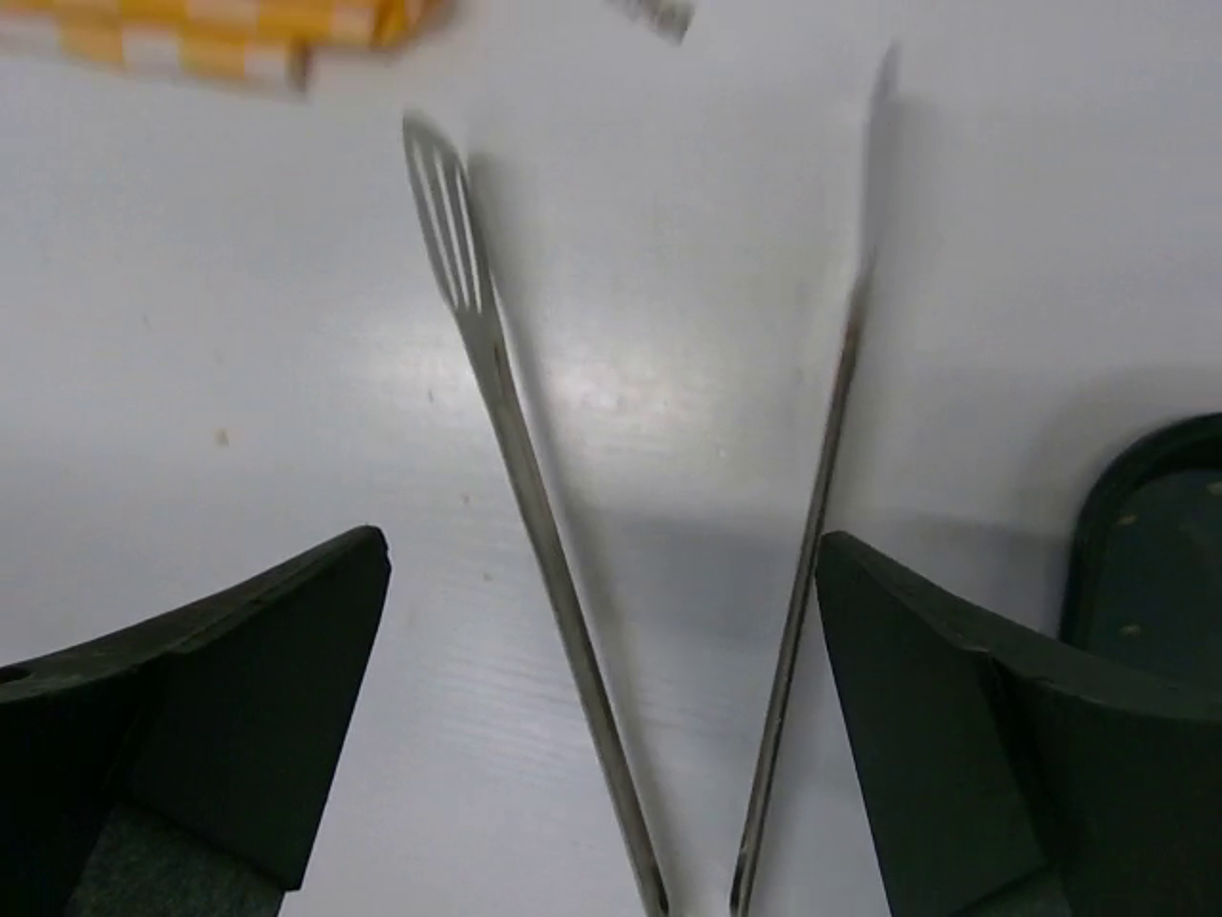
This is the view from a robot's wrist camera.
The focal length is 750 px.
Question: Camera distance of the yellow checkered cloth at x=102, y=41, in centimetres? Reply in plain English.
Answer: Along the camera's viewing axis, the yellow checkered cloth at x=102, y=41 is 25.2 centimetres out.

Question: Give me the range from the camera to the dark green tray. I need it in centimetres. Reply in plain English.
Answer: In this image, the depth of the dark green tray is roughly 20.7 centimetres.

